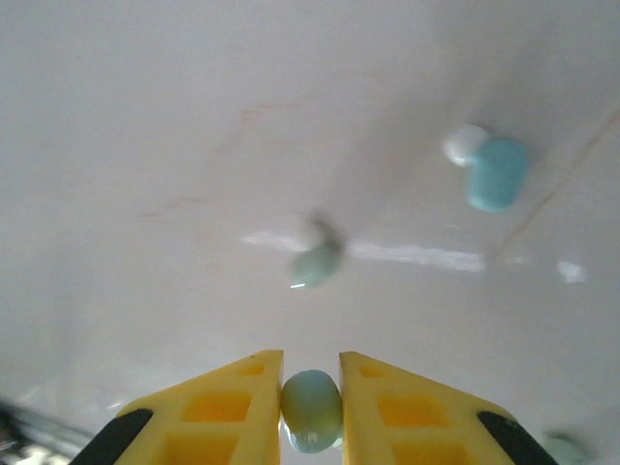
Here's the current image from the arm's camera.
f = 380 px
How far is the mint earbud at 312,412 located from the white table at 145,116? 0.137 meters
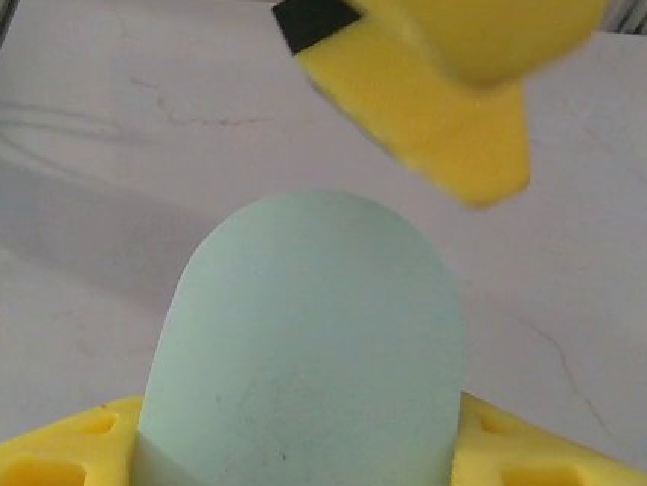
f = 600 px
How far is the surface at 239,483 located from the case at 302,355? 0.017 meters
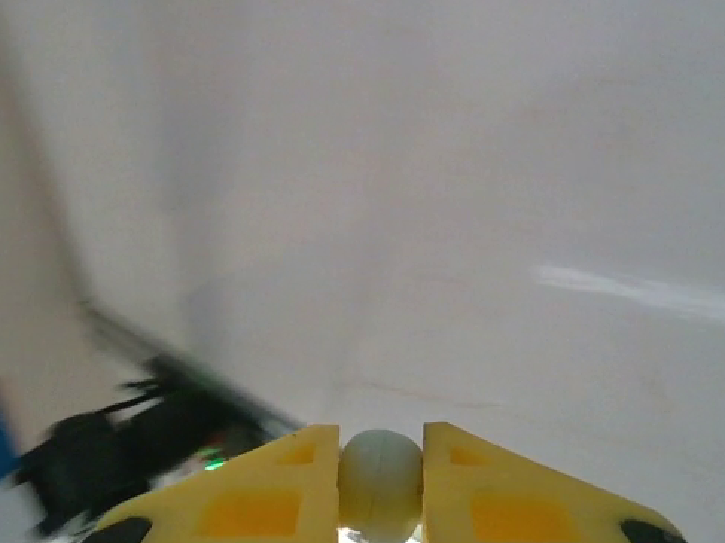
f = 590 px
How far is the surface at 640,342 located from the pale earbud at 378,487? 0.153 meters
